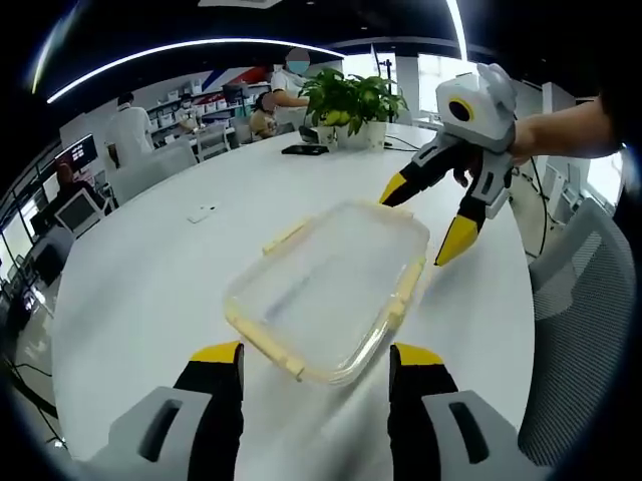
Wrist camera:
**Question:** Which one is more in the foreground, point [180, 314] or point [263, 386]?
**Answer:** Point [263, 386]

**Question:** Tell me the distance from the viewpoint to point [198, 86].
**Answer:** 367.0cm

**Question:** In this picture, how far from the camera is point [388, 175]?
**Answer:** 48.5cm

